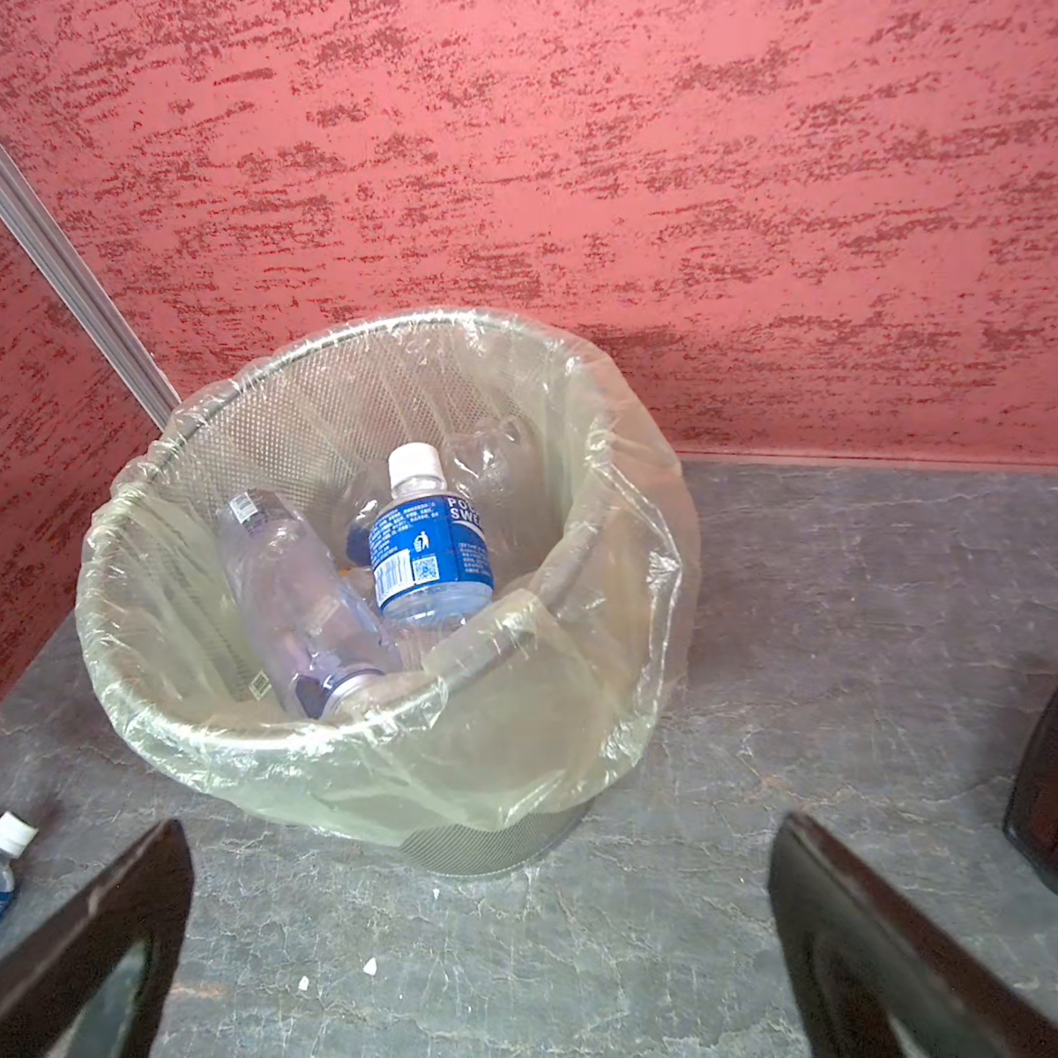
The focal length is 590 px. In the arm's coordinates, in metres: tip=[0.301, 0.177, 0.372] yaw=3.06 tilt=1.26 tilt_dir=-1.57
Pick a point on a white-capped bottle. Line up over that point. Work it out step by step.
White-capped bottle: pixel (432, 570)
Going straight down, the gripper lands: below the image
Offset right in the image ~ -0.052 m
Offset up in the image ~ 0.159 m
Image right, in the arm's axes = (cos(yaw), sin(yaw)) = (cos(3.06), sin(3.06)) = (-0.997, 0.082)
Image up, in the arm's axes = (-sin(yaw), cos(yaw)) = (-0.082, -0.997)
Move = offset right * image right + offset up * image up = -0.052 * (-0.997, 0.082) + 0.159 * (-0.082, -0.997) = (0.039, -0.163) m
Goal = tip + move = (0.301, 0.177) + (0.039, -0.163) = (0.340, 0.014) m
Length of the move = sqrt(0.039**2 + (-0.163)**2) = 0.168 m
Lined up to begin with (within 0.02 m)? 0.168 >= 0.02, so no
